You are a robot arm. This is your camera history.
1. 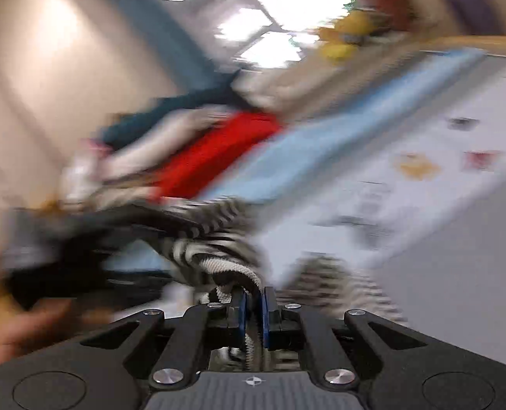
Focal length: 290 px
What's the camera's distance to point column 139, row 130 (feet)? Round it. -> 4 feet
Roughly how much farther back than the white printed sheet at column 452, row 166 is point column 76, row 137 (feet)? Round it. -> 4 feet
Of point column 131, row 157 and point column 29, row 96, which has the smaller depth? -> Point column 131, row 157
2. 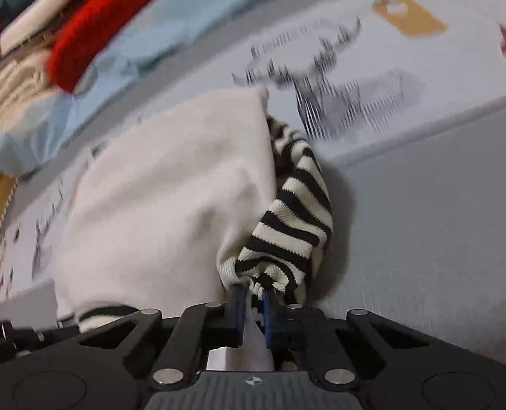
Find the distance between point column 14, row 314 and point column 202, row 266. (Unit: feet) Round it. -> 2 feet
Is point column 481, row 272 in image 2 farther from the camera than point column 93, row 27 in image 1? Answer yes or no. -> No
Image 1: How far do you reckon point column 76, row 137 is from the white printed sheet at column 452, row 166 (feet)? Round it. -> 6 feet
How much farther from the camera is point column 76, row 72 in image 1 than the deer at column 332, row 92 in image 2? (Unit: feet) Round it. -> 4 feet
